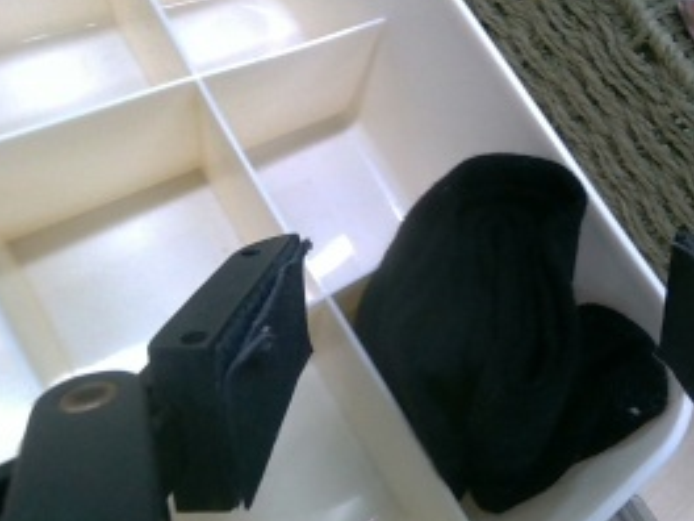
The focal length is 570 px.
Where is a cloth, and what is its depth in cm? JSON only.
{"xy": [521, 372], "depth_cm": 11.2}
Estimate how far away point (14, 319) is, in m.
0.120
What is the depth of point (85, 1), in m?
0.176
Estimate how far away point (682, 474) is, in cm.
20.3
